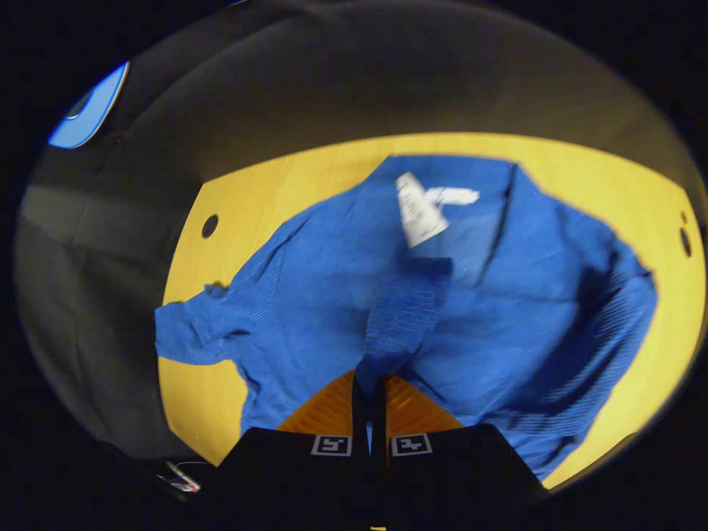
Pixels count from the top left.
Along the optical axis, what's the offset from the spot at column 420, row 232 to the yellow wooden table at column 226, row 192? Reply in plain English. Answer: Measured from the camera, the yellow wooden table at column 226, row 192 sits behind the spot at column 420, row 232 by 18.1 cm.
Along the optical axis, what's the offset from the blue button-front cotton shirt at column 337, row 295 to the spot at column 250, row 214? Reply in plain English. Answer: Measured from the camera, the spot at column 250, row 214 sits behind the blue button-front cotton shirt at column 337, row 295 by 10.7 cm.
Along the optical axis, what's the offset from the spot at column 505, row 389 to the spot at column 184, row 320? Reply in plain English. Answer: Measured from the camera, the spot at column 184, row 320 sits behind the spot at column 505, row 389 by 21.7 cm.
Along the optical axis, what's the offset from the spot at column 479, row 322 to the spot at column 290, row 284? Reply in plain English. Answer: Measured from the camera, the spot at column 290, row 284 sits behind the spot at column 479, row 322 by 10.2 cm.
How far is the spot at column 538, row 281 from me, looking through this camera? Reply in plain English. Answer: The camera's distance to the spot at column 538, row 281 comes out to 16.8 cm.
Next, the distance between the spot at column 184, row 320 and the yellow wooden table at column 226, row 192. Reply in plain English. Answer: The distance from the spot at column 184, row 320 to the yellow wooden table at column 226, row 192 is 30.7 cm.
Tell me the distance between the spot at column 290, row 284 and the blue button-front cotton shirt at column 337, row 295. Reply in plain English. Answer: Between the spot at column 290, row 284 and the blue button-front cotton shirt at column 337, row 295, the distance is 6.8 cm.
